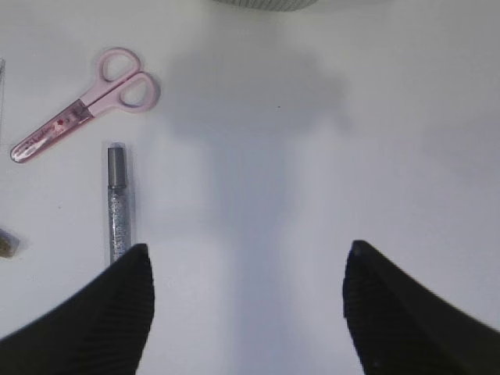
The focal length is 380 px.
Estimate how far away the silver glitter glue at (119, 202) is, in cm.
28.1
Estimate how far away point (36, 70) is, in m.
0.303
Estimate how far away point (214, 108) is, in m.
0.319
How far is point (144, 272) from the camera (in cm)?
10.7
